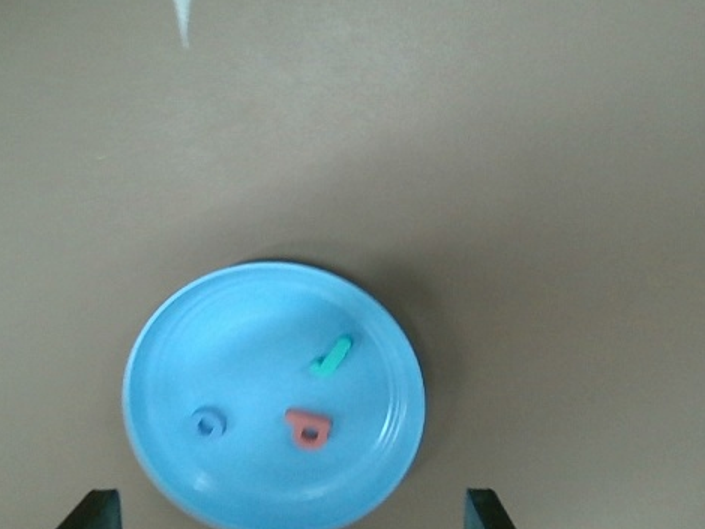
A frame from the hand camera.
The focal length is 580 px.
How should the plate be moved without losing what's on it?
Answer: Grip it by the rim and keep it level so the small pieces don't slide off.
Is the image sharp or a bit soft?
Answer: A bit soft
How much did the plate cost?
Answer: The photo can't show what the plate cost.
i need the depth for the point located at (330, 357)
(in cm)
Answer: I'd say 38.0 centimetres.
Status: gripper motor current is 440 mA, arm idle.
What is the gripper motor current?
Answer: 440 mA
